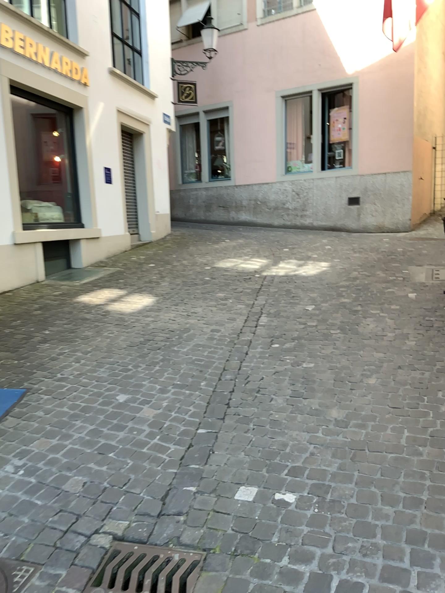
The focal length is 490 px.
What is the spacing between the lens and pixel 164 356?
3959 millimetres

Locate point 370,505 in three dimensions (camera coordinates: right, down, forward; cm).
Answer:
(61, 88, 206)

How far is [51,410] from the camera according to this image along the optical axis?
3072 mm

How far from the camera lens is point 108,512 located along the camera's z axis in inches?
85.5

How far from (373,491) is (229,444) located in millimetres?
805

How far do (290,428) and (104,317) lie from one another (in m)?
2.78

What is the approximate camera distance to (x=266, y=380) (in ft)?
11.3

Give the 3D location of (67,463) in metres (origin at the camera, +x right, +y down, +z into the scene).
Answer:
(-0.79, 0.86, 2.52)

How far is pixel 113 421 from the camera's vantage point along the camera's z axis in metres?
2.93

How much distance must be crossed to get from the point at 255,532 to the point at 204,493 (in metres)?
0.36

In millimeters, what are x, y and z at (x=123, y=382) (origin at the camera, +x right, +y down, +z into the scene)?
(-707, 615, 3477)

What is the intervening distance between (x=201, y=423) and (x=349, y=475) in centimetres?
96

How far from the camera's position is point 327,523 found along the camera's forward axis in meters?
1.98

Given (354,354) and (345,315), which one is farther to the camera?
(345,315)

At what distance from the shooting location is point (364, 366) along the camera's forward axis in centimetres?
351

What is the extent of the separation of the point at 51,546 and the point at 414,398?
2111 mm

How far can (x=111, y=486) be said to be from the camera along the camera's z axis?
7.67 feet

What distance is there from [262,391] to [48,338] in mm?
2111

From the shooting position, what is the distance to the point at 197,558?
1.89 metres
